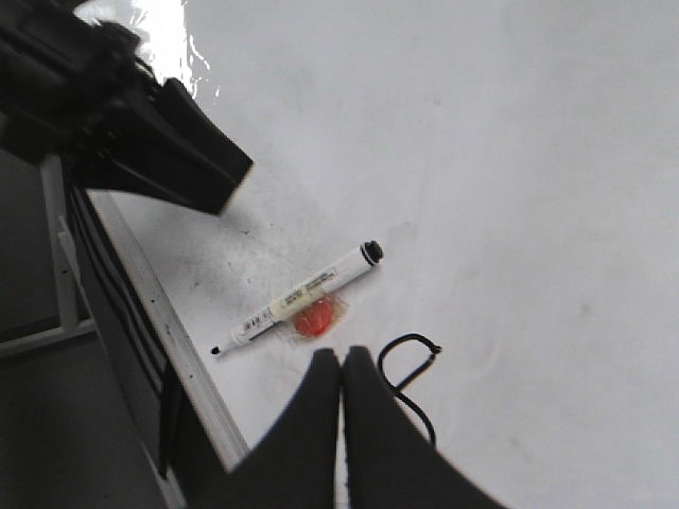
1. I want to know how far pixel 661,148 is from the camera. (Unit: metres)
0.278
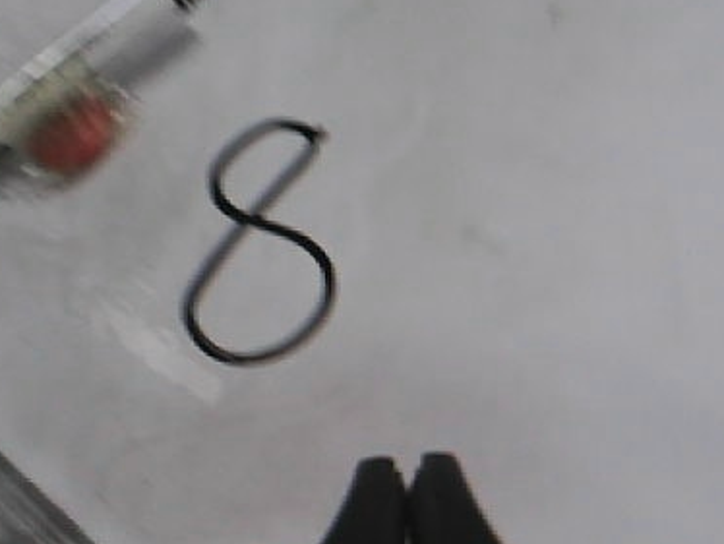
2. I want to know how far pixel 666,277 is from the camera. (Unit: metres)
0.252
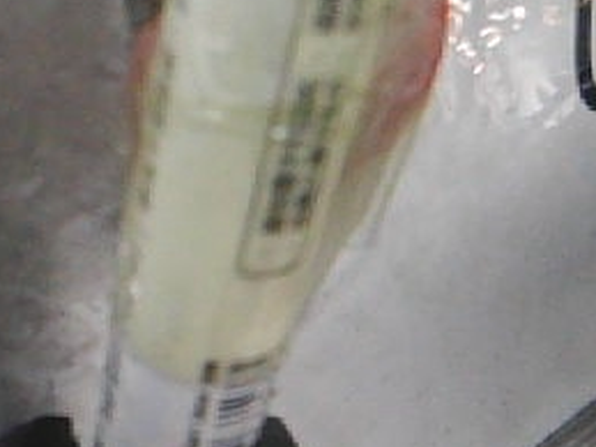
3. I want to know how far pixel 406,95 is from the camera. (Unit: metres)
0.147
